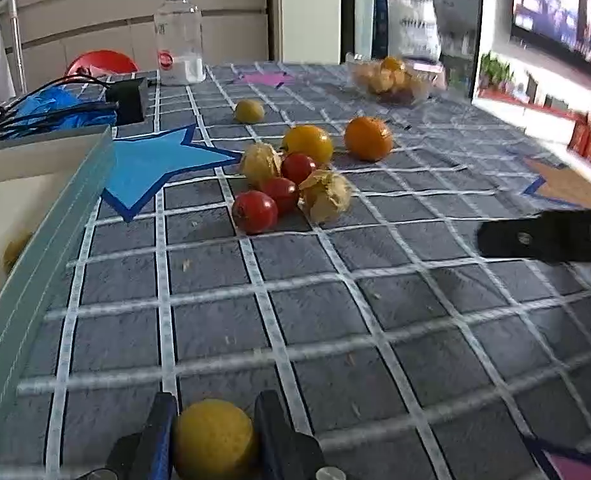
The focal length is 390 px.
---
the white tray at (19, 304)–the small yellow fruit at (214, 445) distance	9.5 centimetres
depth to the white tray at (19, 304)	11.9 centimetres
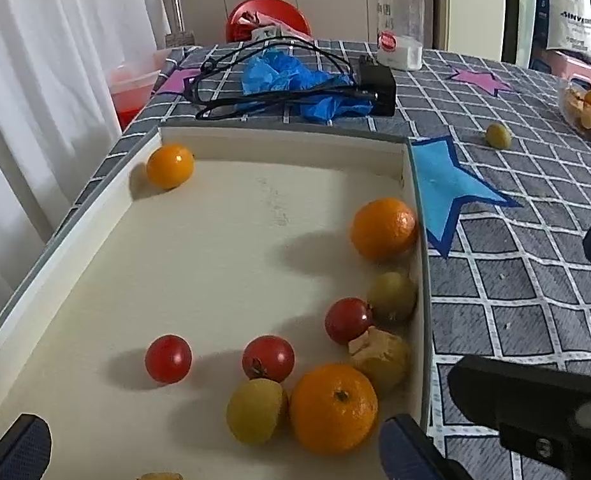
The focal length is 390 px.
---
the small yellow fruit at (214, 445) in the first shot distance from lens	8.8 centimetres
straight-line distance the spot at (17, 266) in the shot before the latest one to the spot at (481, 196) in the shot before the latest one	30.0 centimetres
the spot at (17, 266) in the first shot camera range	12.0 centimetres
